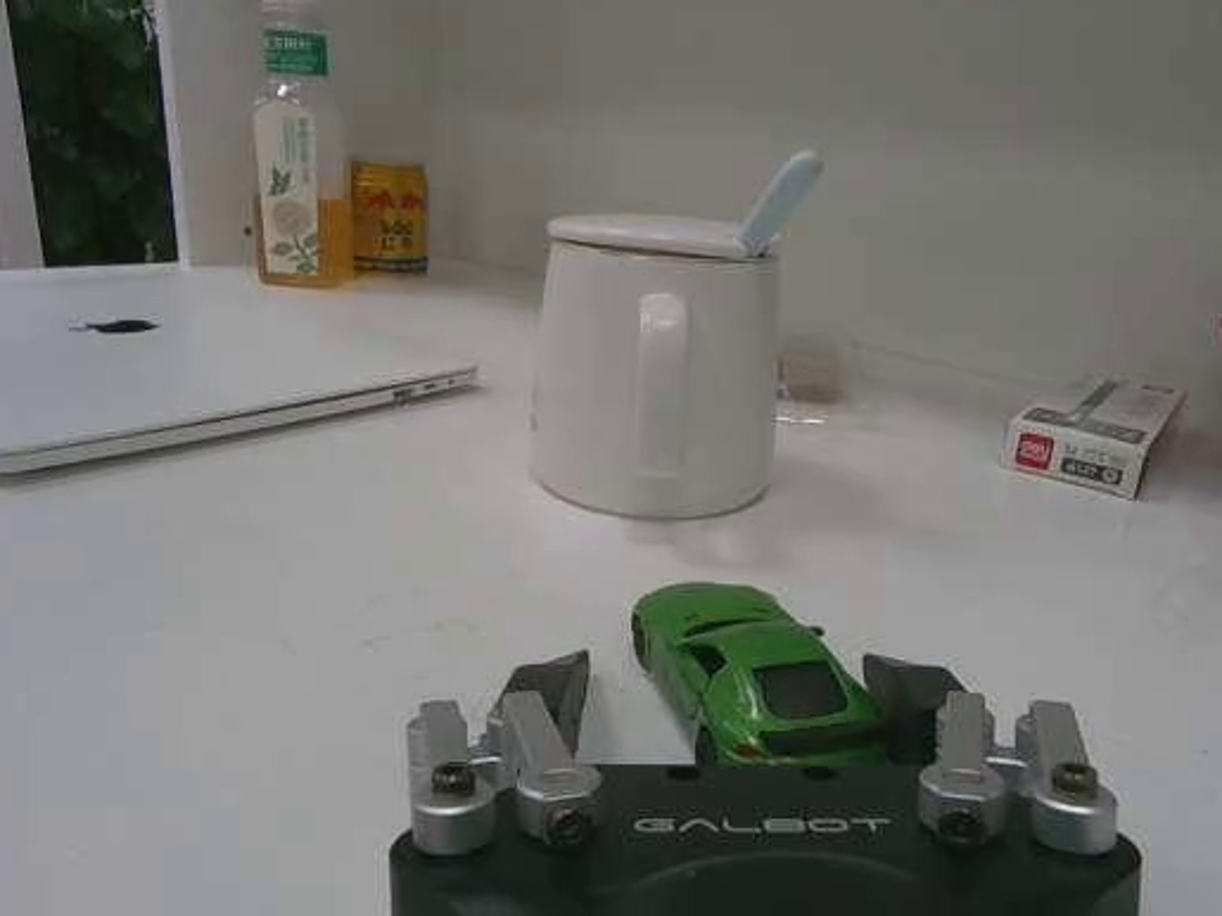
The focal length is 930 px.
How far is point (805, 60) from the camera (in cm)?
62.6
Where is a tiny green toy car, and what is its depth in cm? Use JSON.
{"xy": [753, 668], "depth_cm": 19.4}
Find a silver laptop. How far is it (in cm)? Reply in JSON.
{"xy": [150, 359], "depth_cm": 42.2}
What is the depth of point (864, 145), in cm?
61.3
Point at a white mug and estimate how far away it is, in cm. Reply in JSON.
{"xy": [656, 364], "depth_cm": 27.8}
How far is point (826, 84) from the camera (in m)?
0.621
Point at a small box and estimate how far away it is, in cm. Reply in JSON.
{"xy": [1092, 433], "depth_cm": 39.6}
